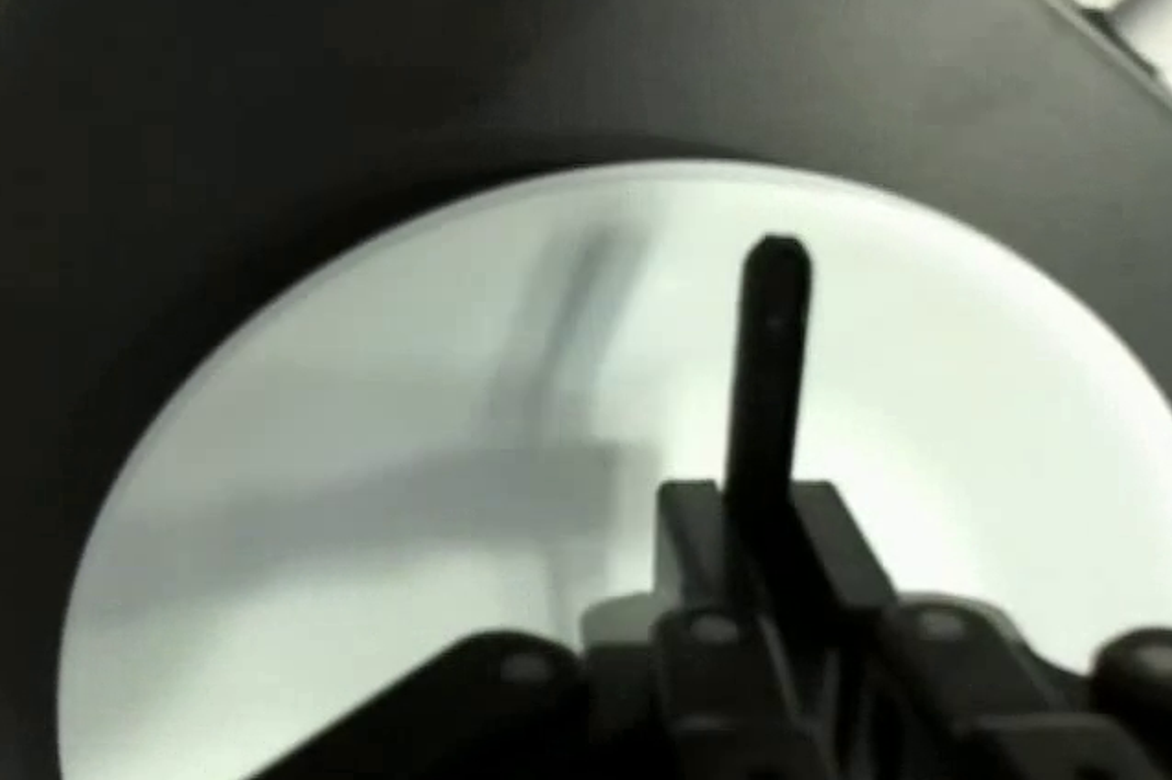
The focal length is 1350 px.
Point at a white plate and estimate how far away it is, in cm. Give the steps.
Position in the image: (381, 499)
Edge pixels: (78, 576), (1129, 356)
Span in pixels = sqrt((1129 - 78)^2 + (576 - 356)^2) = 1074 px
True span ≈ 14.2 cm
Depth = focal length * true span / span in pixels = 1350 * 14.2 / 1074 = 17.8 cm
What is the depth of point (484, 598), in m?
0.187
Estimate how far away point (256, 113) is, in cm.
17.8
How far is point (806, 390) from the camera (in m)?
0.179
